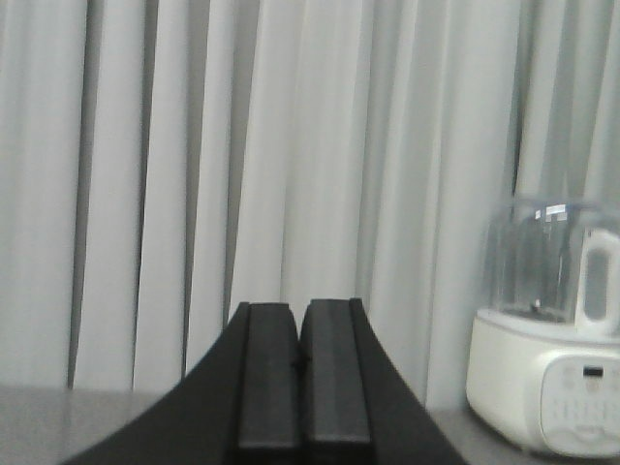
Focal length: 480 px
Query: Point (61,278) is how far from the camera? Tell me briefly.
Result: Looks like 0.798 metres.
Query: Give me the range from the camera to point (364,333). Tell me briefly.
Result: Looks like 0.097 metres.
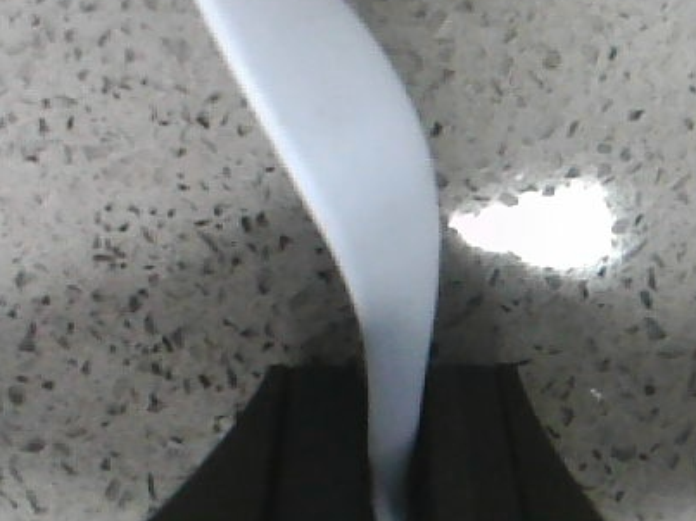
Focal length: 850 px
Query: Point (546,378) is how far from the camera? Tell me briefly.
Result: Looks like 0.130 metres.
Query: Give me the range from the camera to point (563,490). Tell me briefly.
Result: Looks like 0.090 metres.
